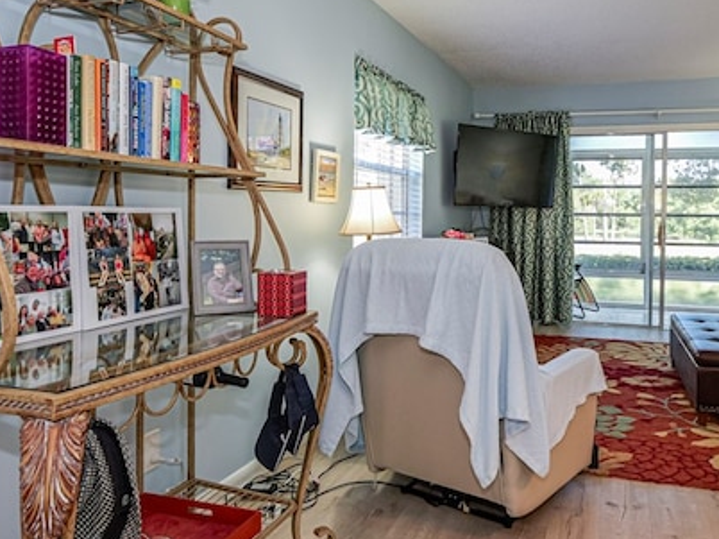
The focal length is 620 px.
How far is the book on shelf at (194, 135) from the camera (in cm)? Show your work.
Edges: (194, 100), (194, 163)
Actual size ≈ 19.8 cm
Size in the image = 163 − 100 = 63 px
Distance = focal length × actual size ÷ size in the image = 620 × 19.8 ÷ 63 = 194.9 cm
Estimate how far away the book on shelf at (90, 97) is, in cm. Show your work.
Edges: (91, 56), (90, 150)
Actual size ≈ 22.7 cm
Size in the image = √((91 − 90)² + (150 − 56)²) = 94 px
Distance = focal length × actual size ÷ size in the image = 620 × 22.7 ÷ 94 = 149.7 cm
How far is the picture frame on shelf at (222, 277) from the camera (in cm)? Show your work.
Edges: (222, 240), (222, 314)
Actual size ≈ 24.5 cm
Size in the image = 314 − 240 = 74 px
Distance = focal length × actual size ÷ size in the image = 620 × 24.5 ÷ 74 = 205.3 cm
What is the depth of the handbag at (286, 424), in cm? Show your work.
Edges: (299, 364), (266, 470)
Actual size ≈ 35.2 cm
Size in the image = √((299 − 266)² + (470 − 364)²) = 111 px
Distance = focal length × actual size ÷ size in the image = 620 × 35.2 ÷ 111 = 196.6 cm
